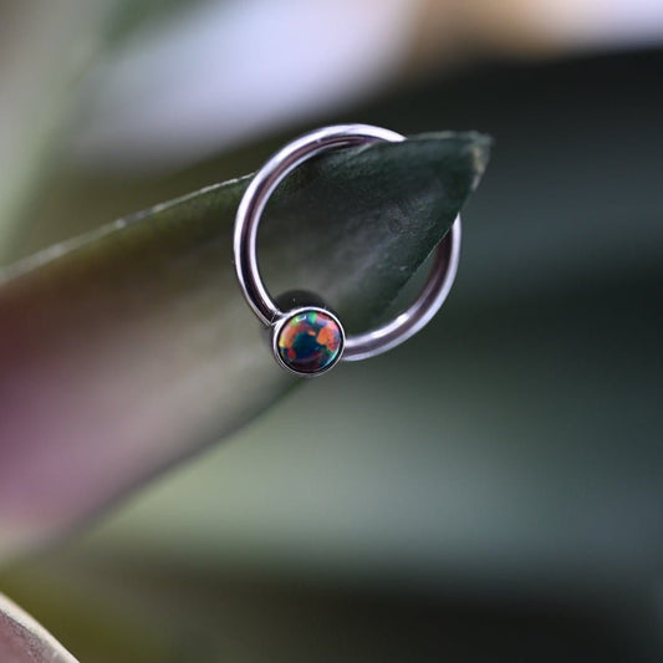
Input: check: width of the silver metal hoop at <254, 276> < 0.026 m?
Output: Yes
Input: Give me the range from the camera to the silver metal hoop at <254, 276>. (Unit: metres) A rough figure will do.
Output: About 0.07 m
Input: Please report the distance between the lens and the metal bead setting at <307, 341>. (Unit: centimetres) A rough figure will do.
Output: About 7 cm
